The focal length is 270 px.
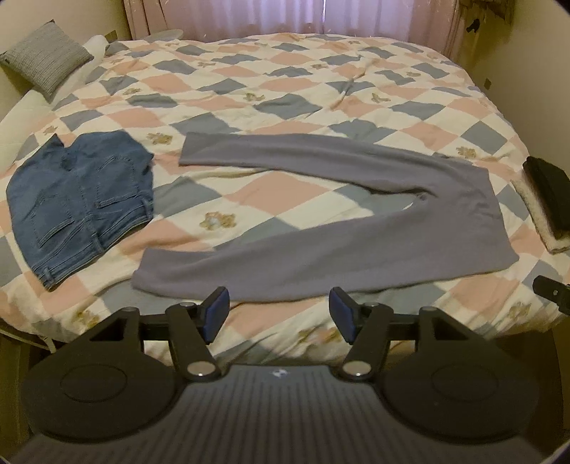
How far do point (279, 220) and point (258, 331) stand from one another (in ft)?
0.725

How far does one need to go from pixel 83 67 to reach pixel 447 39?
247.1 cm

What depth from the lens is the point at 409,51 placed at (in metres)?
1.069

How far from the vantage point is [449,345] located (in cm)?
6.2

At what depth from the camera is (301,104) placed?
0.777 m

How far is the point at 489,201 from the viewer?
0.559m

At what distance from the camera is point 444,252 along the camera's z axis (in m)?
0.467

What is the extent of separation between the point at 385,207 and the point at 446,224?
0.151m

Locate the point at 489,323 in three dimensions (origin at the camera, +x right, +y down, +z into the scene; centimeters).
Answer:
(43.6, 19.9, 39.8)

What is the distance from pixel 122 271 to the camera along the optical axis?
0.481 metres

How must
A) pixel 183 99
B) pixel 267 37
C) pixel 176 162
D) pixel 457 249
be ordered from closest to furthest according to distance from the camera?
pixel 457 249, pixel 176 162, pixel 183 99, pixel 267 37

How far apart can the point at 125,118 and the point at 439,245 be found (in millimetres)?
926

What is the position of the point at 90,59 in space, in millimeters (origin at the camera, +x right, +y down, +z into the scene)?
(-998, -885, 916)

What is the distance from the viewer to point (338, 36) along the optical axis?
43.87 inches

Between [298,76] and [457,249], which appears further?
[298,76]

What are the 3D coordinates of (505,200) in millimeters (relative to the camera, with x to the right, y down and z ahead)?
(651, -80, 560)

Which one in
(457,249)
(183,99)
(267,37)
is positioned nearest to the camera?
(457,249)

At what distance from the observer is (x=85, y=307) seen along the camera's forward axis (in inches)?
16.87

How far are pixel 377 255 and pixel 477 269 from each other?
0.779 ft

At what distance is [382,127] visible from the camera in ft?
2.372

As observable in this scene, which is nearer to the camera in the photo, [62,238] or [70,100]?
[62,238]

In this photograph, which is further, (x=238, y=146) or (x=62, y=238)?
(x=238, y=146)

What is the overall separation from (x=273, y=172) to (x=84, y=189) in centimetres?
47.7
